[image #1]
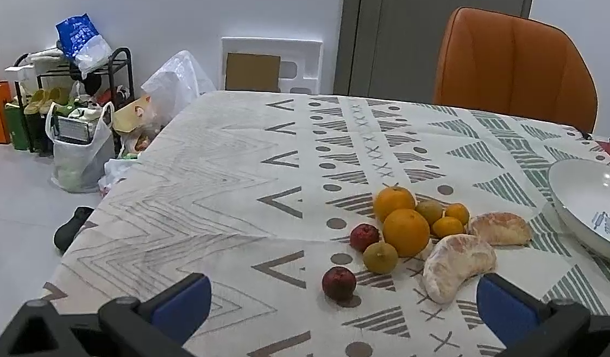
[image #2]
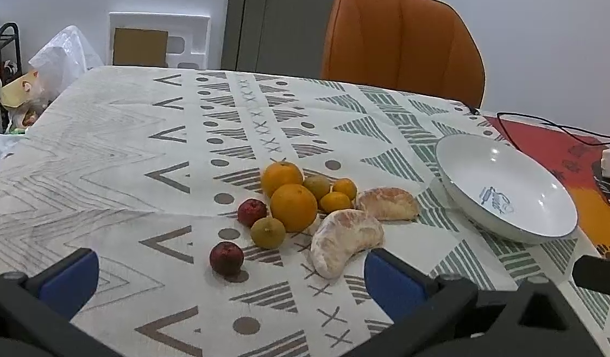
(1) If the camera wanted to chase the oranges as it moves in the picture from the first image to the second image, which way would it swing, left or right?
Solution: left
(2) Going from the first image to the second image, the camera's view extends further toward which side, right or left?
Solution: right
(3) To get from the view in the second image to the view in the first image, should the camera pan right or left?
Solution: left
